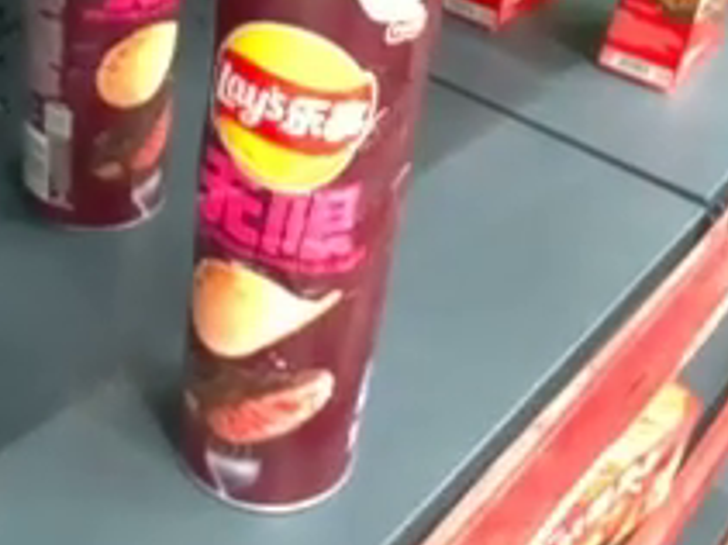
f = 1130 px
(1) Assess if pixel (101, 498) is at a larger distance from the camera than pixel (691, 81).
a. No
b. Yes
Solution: a
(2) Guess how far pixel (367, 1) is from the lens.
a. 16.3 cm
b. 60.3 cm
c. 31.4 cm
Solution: c
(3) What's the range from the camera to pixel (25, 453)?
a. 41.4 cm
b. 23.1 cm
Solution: a
